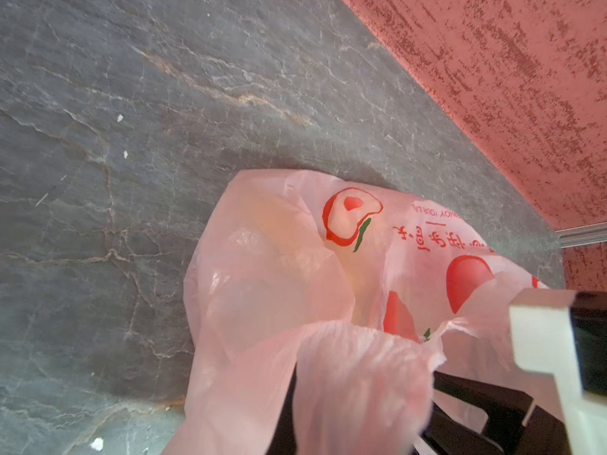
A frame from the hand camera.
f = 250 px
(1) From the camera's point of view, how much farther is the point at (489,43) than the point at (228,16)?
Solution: 12.1 centimetres.
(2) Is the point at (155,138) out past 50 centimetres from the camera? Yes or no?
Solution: No.
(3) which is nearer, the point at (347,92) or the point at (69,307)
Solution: The point at (69,307).
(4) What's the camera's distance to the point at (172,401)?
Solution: 18.2 centimetres.
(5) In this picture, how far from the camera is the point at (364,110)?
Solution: 36.7 centimetres.
